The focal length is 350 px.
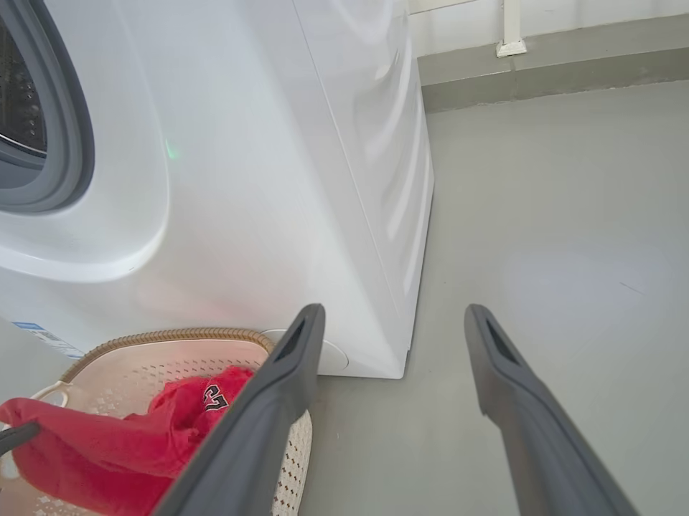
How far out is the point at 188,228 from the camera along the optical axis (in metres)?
0.27

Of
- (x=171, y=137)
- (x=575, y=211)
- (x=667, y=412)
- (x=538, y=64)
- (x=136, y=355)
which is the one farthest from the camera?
(x=538, y=64)

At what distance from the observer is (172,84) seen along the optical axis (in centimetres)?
18.8

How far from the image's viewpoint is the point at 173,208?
261mm

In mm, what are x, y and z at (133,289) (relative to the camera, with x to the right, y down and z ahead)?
(-206, 31, 368)

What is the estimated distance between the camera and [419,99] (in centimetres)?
54.0

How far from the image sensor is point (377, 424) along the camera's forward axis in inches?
15.10

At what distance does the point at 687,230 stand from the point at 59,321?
836mm

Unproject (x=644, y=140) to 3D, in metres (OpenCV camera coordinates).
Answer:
(0.518, -0.204, 0.539)

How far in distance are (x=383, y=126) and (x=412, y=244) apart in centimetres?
16.2

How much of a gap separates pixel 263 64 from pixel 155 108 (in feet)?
0.24

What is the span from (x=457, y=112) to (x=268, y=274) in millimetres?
697

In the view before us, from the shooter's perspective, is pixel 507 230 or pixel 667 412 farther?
pixel 507 230

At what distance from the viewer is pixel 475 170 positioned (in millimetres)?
631

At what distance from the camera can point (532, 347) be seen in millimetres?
377

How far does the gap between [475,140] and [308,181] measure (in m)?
0.60

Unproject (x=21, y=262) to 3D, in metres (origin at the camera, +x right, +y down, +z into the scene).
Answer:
(-0.349, 0.005, 0.407)

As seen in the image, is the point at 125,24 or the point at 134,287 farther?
the point at 134,287

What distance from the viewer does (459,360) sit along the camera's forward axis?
0.40m

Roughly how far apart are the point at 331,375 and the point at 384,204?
0.23 meters

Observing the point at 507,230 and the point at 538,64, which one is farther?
the point at 538,64

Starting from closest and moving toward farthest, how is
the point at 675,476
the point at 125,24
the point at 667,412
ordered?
the point at 125,24 < the point at 675,476 < the point at 667,412

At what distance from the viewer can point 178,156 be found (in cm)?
22.4
